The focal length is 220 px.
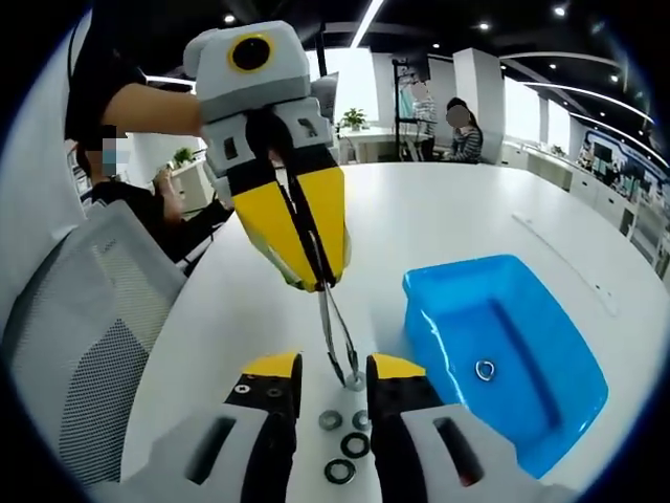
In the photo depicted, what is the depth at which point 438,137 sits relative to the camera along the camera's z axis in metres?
2.355

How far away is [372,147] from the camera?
2544mm

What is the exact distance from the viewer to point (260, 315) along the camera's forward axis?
20.2 centimetres

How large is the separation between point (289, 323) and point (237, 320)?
56mm

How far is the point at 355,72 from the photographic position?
3.152 m

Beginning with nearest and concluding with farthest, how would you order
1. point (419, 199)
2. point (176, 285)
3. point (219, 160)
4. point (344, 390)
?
point (219, 160), point (344, 390), point (176, 285), point (419, 199)

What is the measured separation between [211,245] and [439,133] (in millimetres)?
2945

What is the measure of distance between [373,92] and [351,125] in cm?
153.4

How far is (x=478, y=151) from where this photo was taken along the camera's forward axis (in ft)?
5.000

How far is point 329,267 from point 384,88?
4711 millimetres

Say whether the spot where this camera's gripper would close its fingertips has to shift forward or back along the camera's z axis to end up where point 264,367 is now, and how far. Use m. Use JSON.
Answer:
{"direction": "back", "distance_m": 0.039}

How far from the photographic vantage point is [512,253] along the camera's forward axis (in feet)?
0.785

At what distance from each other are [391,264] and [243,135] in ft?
0.661

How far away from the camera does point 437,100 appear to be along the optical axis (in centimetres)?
328.6

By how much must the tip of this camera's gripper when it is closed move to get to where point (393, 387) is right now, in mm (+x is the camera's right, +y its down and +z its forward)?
(19, -10, -51)

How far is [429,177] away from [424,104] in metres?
1.664

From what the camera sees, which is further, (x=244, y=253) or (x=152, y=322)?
(x=244, y=253)

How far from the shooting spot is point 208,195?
115.65 inches

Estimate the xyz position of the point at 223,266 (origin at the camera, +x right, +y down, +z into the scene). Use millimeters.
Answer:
(-155, 15, 278)

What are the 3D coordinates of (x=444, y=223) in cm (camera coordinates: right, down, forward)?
(17.3, -5.1, 32.0)

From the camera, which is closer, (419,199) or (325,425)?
(325,425)

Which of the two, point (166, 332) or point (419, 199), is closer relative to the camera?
point (166, 332)

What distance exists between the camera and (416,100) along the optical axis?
147.4 centimetres

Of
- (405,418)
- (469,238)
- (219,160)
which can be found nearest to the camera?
(405,418)

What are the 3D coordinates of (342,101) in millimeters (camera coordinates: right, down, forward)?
(132, -2938, 3468)

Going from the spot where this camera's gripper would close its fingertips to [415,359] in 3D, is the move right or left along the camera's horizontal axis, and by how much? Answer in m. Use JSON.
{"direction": "right", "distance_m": 0.057}

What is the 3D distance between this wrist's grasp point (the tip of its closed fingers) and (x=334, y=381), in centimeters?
3.5
